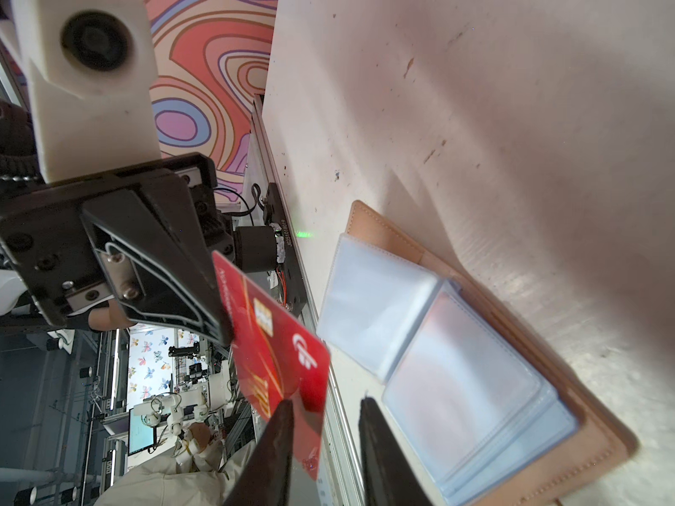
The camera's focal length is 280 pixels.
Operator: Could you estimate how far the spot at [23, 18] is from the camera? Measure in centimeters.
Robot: It's about 8.0 centimeters away.
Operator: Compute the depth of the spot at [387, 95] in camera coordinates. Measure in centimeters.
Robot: The camera is 19.3 centimeters from the spot at [387, 95].
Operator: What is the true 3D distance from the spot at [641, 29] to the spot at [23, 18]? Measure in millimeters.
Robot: Just about 184 millimeters.
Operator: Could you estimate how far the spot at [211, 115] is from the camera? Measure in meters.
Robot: Somewhere near 0.548 meters.
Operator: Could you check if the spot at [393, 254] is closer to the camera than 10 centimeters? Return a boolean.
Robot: false
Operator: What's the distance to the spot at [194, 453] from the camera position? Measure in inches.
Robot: It's about 34.9 inches away.
